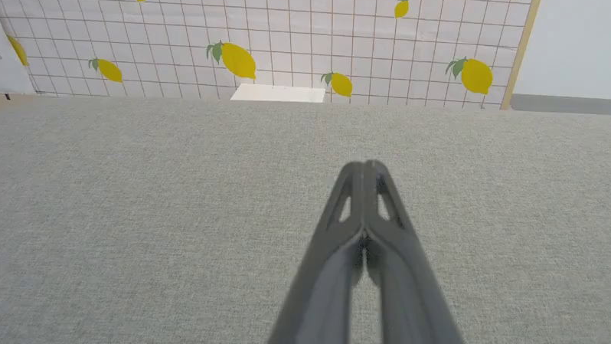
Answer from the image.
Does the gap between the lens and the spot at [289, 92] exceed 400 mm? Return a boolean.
True
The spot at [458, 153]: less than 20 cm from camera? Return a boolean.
False
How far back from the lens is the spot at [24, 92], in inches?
Approx. 42.3 in.
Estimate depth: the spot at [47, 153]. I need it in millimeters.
Approx. 362 mm.
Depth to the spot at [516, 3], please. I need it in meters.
Approx. 0.746 m.
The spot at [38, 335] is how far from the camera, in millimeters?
Approx. 221 mm.
